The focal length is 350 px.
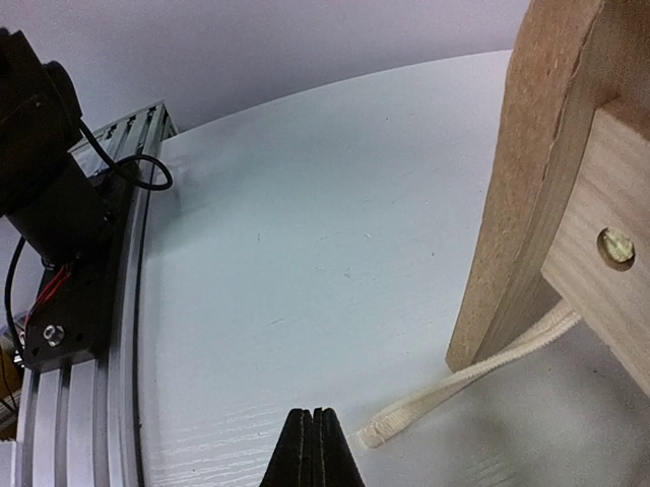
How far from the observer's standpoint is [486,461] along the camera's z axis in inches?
4.29

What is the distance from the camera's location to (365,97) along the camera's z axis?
1.043 feet

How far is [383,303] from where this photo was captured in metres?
0.168

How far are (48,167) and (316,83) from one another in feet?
0.986

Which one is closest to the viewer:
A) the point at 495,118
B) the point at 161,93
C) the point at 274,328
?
the point at 274,328

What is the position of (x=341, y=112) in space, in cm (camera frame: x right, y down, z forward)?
(2.2, -12.1, 30.4)

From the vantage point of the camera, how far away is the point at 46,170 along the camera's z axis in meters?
0.155

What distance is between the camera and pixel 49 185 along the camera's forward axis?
162 millimetres

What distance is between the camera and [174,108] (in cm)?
35.4

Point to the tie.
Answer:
(457, 380)

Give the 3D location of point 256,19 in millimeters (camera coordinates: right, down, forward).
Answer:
(-63, -230, 303)

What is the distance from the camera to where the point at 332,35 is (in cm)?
33.5

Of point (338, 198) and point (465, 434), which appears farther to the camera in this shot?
point (338, 198)

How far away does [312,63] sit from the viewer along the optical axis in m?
0.354

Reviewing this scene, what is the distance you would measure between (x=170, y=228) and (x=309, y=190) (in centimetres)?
10.4

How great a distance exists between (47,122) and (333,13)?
302mm

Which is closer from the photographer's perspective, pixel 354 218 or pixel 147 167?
pixel 354 218

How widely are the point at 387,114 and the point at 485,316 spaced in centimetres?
24.1
